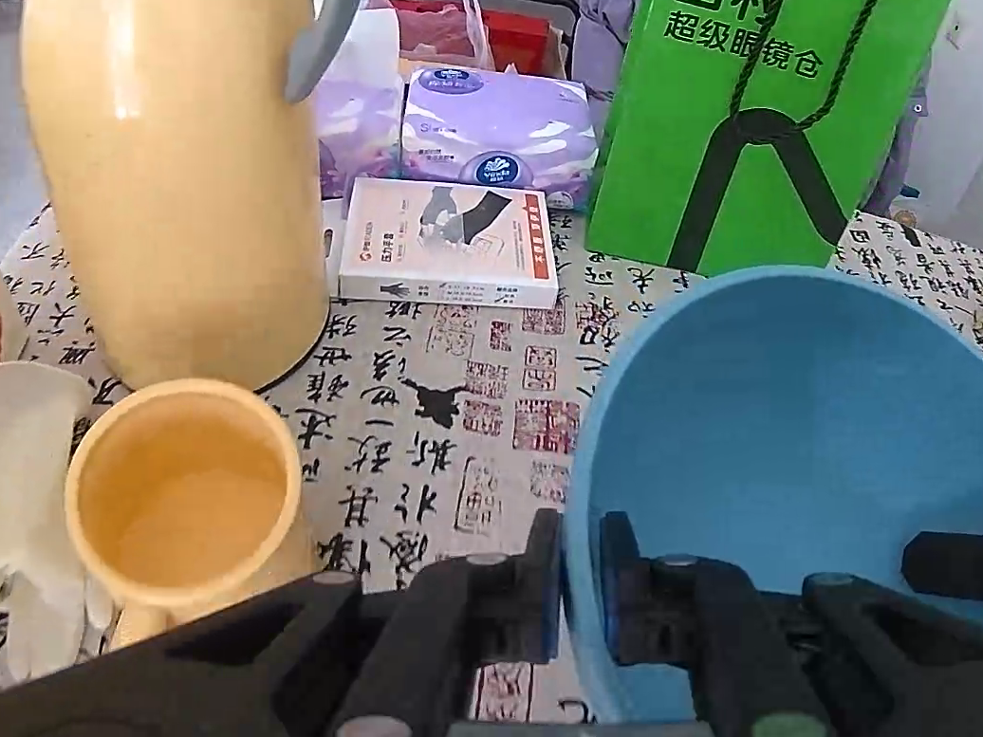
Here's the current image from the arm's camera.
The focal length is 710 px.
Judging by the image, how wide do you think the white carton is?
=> 129 millimeters.
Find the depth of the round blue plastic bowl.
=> 203 millimeters.
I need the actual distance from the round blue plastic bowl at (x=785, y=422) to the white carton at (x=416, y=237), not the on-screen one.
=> 288 millimeters.
